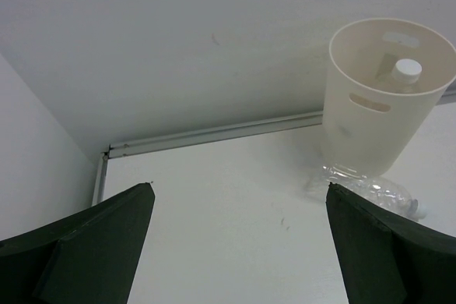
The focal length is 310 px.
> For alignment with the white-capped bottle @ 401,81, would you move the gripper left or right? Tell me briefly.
Aligning the TCP with the white-capped bottle @ 401,81 requires a shift to the right.
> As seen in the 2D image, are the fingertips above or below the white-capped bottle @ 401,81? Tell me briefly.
The fingertips appear below the white-capped bottle @ 401,81 in the 2D image.
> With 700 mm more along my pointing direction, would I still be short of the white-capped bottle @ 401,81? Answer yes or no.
no
